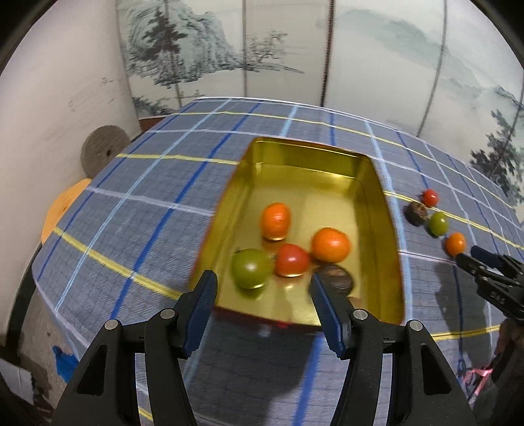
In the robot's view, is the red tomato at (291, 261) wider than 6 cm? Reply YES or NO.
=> NO
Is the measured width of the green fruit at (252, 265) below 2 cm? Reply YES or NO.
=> NO
